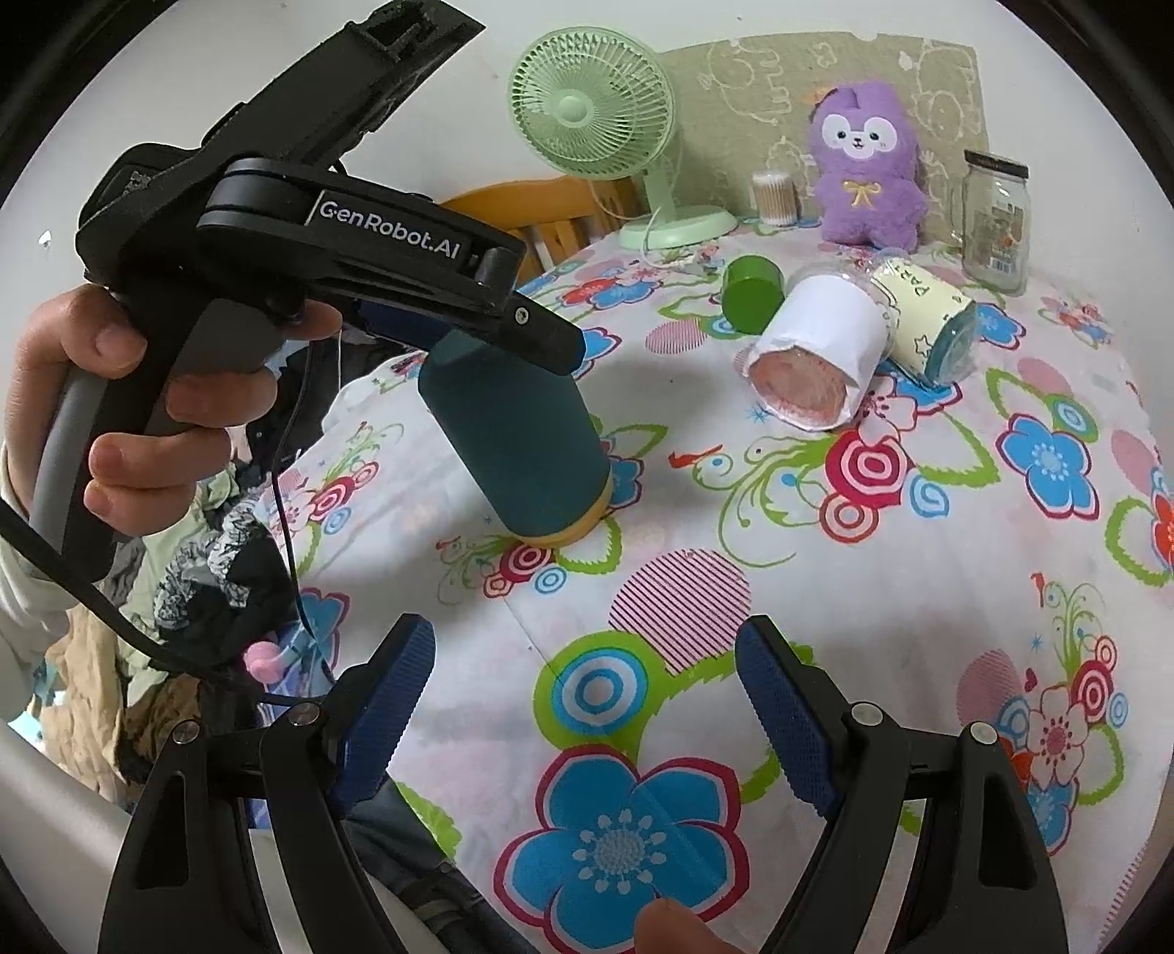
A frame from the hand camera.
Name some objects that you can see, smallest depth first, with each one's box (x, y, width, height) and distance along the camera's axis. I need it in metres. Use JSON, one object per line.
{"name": "green cylindrical container", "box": [418, 330, 194, 218], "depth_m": 0.182}
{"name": "white paper-wrapped jar", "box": [744, 261, 145, 170], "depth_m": 0.198}
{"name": "green cylindrical container", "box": [721, 255, 63, 80], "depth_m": 0.286}
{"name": "cotton swab container", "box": [751, 170, 48, 57], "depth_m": 0.458}
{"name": "wooden chair", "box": [442, 176, 200, 108], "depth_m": 0.744}

